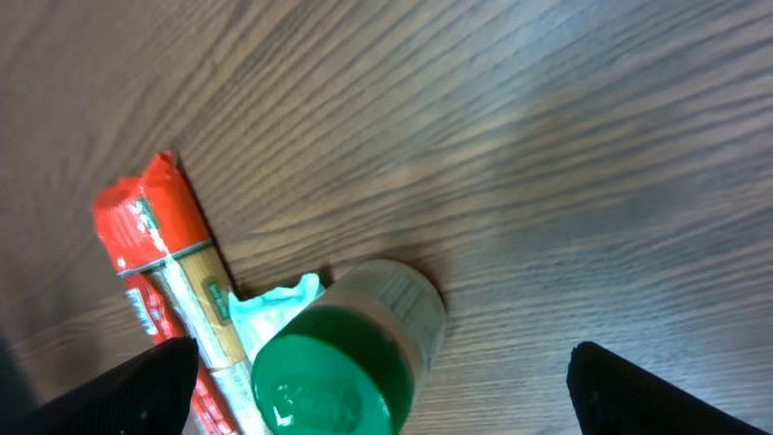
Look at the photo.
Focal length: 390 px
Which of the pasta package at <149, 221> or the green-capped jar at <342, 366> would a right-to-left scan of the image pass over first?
the green-capped jar

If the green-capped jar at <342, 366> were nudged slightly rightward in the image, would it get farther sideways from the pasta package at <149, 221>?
yes

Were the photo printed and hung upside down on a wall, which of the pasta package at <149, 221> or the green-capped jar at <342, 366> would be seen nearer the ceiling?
the green-capped jar

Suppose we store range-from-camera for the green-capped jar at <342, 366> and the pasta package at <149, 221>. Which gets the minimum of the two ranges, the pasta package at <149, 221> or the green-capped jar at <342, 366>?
the green-capped jar

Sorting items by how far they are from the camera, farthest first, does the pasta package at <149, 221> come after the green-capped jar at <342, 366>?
no

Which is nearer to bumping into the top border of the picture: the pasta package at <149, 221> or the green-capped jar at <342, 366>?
the pasta package

